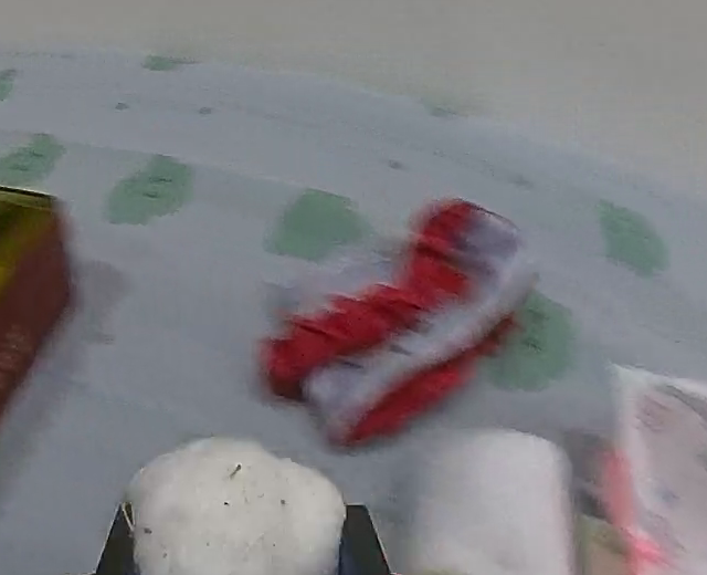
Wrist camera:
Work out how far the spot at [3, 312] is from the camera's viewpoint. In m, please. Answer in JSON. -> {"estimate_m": 0.228}
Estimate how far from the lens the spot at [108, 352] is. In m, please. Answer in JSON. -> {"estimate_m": 0.274}
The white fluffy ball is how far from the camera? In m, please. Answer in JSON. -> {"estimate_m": 0.095}
